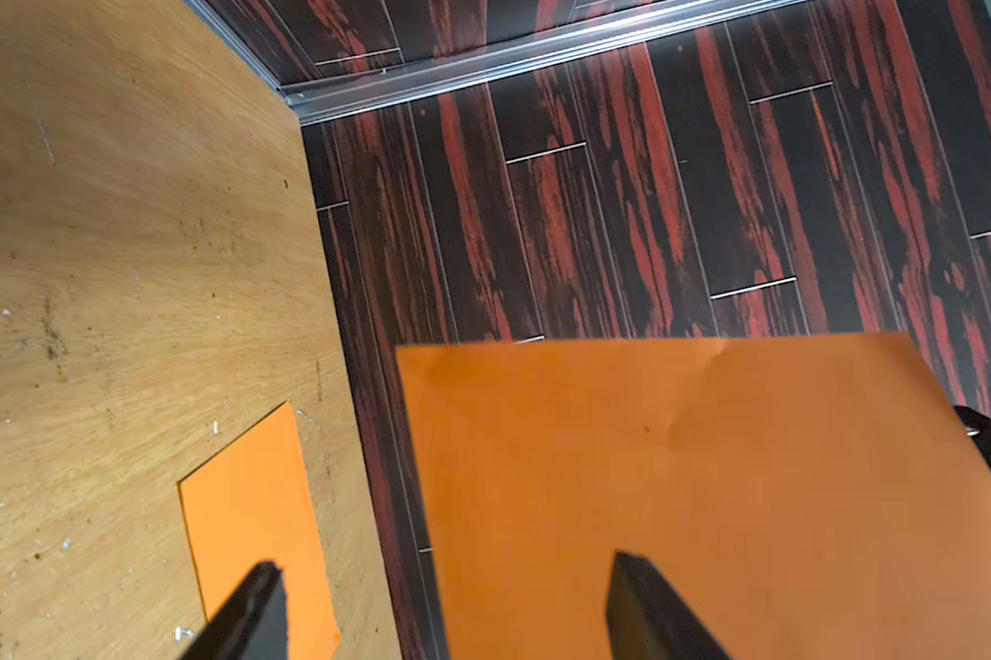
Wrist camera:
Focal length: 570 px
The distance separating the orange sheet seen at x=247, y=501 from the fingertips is 0.341 m.
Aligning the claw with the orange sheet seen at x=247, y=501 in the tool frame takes 0.132 m to the left and 0.226 m down.
